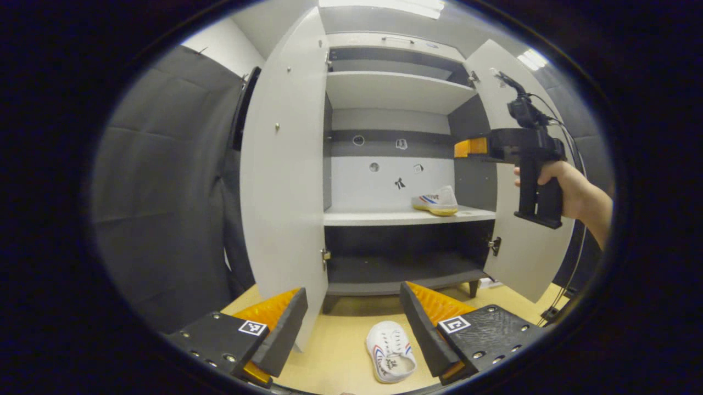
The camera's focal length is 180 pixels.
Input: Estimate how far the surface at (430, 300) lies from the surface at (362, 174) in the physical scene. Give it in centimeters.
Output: 50.8
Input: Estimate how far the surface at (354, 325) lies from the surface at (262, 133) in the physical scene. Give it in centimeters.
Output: 51.9
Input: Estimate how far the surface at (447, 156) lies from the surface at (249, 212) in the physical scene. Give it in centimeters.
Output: 66.8
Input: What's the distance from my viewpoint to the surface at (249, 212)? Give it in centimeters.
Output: 13.3
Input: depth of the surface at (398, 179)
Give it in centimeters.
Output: 58.1
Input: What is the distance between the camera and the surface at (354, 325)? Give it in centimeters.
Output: 36.1
